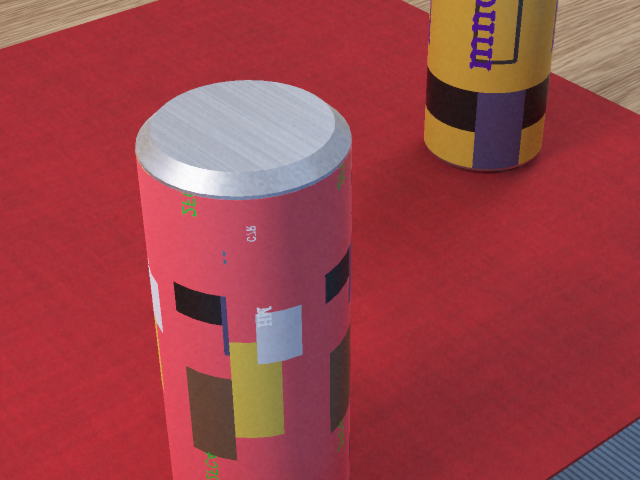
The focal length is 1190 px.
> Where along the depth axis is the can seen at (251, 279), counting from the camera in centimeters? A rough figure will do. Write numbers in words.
Twenty-eight centimetres
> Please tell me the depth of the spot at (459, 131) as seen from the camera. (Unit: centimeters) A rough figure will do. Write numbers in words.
Fifty-one centimetres
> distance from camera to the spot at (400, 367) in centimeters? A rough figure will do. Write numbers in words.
Forty-two centimetres
